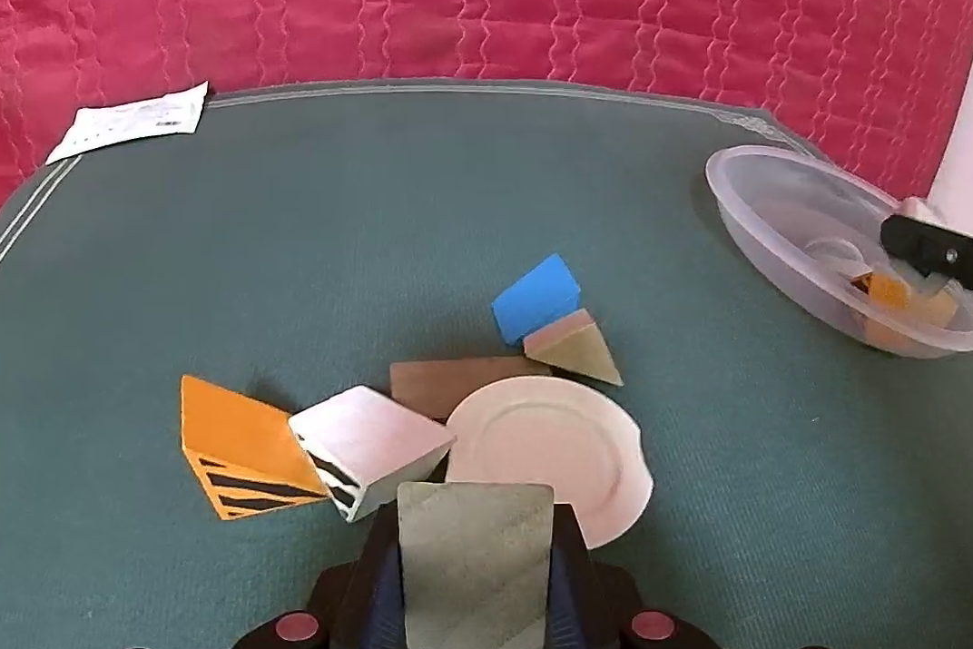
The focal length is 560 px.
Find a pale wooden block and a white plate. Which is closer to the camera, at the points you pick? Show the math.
Pale wooden block: at (477, 567), depth ≈ 10.6 cm
White plate: at (550, 454), depth ≈ 16.8 cm
Comparison: 10.6 < 16.8
Closer to the camera: pale wooden block
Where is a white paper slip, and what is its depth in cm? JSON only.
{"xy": [132, 132], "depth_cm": 37.6}
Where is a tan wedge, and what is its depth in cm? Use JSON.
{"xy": [577, 349], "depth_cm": 19.9}
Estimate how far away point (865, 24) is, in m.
0.512
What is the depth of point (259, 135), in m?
0.379
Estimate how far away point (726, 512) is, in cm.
18.1
